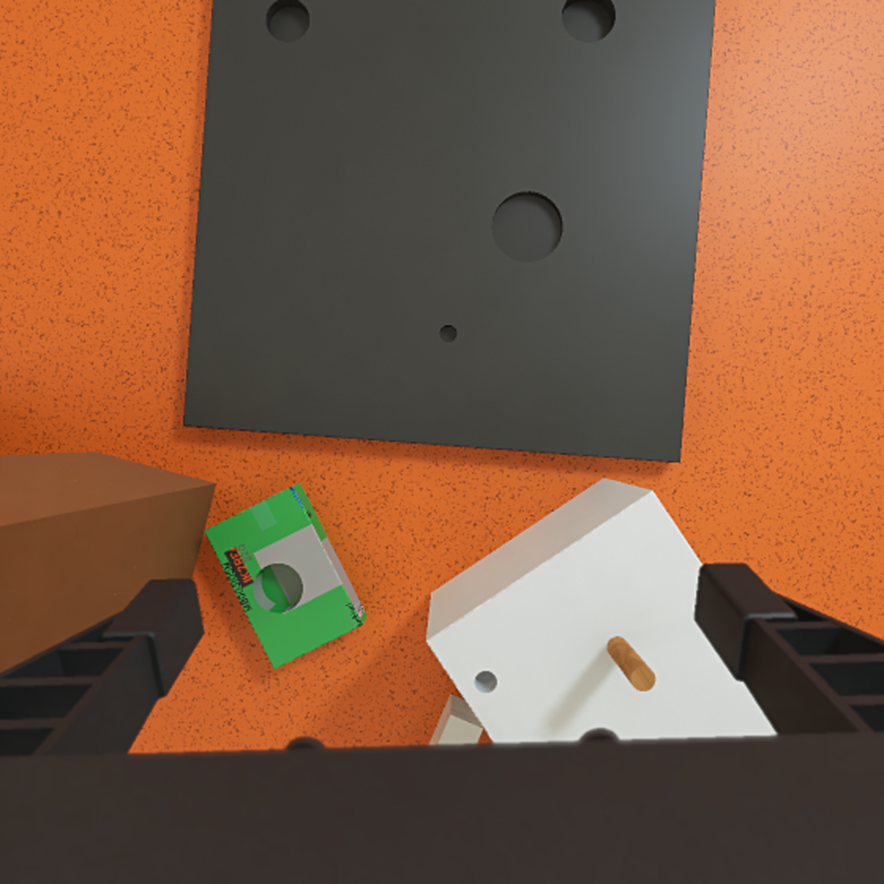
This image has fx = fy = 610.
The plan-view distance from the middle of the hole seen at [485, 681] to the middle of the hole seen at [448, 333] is 12.2 centimetres.
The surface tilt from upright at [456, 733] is 90 degrees.
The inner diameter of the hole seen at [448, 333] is 0.7 centimetres.
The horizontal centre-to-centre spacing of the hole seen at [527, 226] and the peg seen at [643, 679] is 15.5 centimetres.
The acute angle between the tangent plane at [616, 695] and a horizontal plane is 0 degrees.
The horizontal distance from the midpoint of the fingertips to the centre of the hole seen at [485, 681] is 4.6 centimetres.
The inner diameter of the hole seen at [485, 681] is 0.7 centimetres.
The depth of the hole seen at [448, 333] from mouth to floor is 0.4 centimetres.
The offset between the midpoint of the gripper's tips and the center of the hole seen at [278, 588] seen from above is 7.4 centimetres.
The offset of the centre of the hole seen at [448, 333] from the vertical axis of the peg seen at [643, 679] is 12.3 centimetres.
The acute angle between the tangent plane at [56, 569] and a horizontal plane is 90 degrees.
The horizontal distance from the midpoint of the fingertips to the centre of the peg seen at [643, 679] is 6.3 centimetres.
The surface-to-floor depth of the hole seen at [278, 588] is 1.1 centimetres.
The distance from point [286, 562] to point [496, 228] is 16.2 centimetres.
